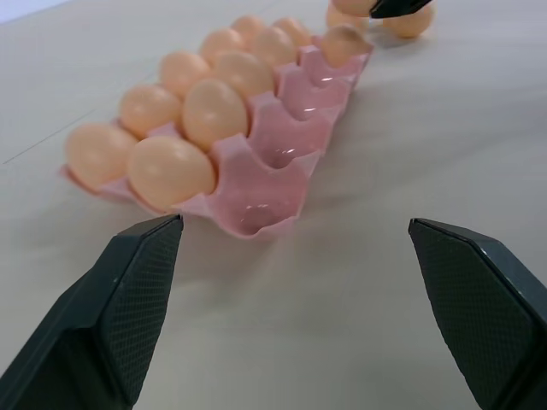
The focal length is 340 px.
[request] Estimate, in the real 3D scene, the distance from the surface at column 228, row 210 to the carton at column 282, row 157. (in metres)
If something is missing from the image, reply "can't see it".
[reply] approx 0.043 m
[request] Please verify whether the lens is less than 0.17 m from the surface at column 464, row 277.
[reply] Yes.
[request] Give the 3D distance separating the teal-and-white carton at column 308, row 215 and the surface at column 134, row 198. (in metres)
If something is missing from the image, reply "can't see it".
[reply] can't see it
